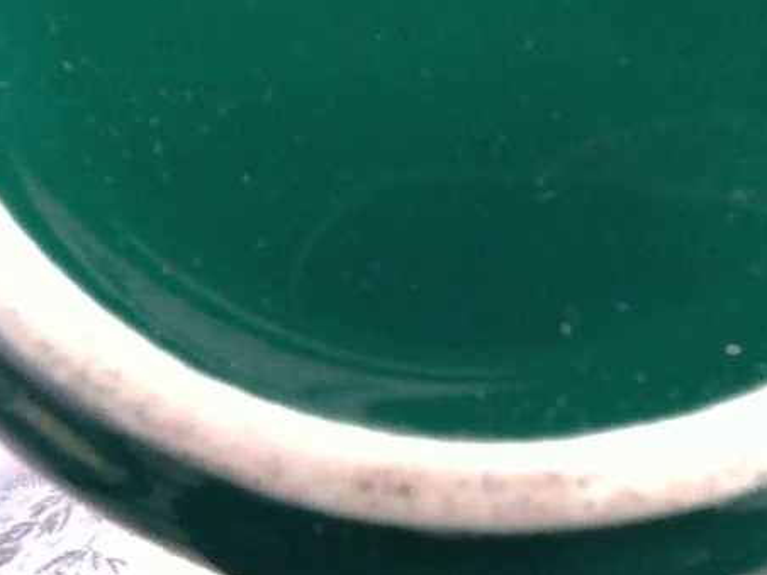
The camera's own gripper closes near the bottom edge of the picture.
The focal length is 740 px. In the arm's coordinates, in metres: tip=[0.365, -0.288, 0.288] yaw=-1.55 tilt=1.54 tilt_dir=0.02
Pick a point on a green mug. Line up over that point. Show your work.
Green mug: at (499, 234)
Going straight down, the gripper lands at: (424, 548)
Gap right in the image ≈ 0.011 m
Gap up in the image ≈ -0.017 m, after correcting for the viewing angle (in raw pixels, the point is above the landing spot)
Image right, in the arm's axes = (cos(yaw), sin(yaw)) = (cos(-1.55), sin(-1.55)) = (0.021, -1.000)
Image up, in the arm's axes = (-sin(yaw), cos(yaw)) = (1.000, 0.021)
Move = gap right · image right + gap up · image up = 0.011 · (0.021, -1.000) + (-0.017) · (1.000, 0.021) = (-0.017, -0.011) m
New position = tip + move = (0.365, -0.288) + (-0.017, -0.011) = (0.348, -0.299) m
Distance to move = √((-0.017)² + (-0.011)²) = 0.02025 m
Lined up before moving (within 0.02 m)? 0.02025 ≥ 0.02, so no
